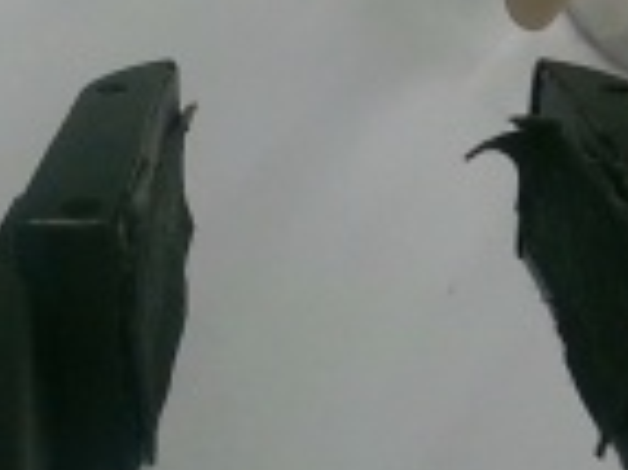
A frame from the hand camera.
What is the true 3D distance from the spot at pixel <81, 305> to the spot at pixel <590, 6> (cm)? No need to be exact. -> About 22 centimeters
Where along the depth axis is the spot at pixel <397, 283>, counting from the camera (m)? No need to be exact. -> About 0.23 meters
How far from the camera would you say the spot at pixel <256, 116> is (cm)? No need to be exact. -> About 24 centimeters
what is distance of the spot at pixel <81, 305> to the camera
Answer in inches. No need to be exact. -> About 3 inches
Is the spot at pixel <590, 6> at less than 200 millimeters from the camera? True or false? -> False
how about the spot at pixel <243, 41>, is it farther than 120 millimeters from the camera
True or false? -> True
